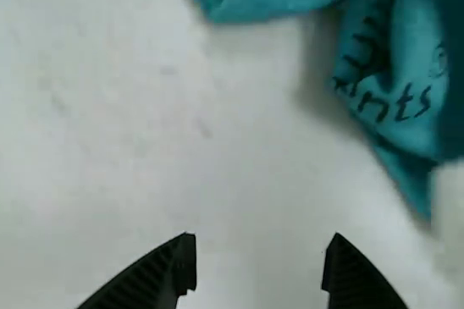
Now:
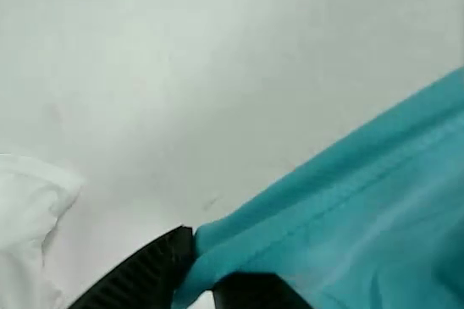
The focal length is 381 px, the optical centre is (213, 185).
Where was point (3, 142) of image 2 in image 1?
out of view
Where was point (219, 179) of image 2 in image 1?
out of view
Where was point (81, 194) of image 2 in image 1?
out of view
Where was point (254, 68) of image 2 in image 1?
out of view
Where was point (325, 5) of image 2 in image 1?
out of view
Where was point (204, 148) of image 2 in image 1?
out of view
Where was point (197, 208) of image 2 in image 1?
out of view
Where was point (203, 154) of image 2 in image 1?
out of view
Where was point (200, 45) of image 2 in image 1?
out of view
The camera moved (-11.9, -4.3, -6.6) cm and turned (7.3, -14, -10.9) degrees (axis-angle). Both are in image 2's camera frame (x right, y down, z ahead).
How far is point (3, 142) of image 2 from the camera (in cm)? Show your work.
In image 1: out of view, so can't triangulate
Estimated depth ≈ 35.8 cm
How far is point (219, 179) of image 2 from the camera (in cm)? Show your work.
In image 1: out of view, so can't triangulate
Estimated depth ≈ 29.7 cm
